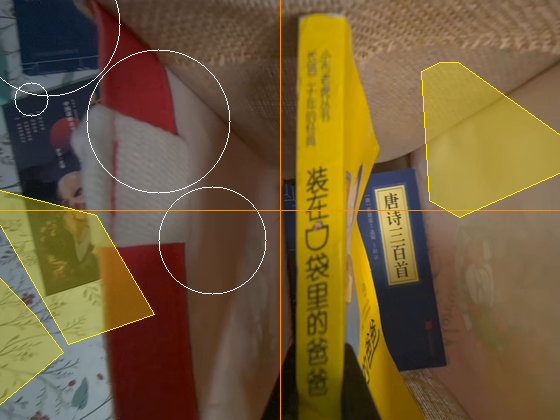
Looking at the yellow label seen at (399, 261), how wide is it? 1.0 in
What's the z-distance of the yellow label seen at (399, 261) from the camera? 8.6 in
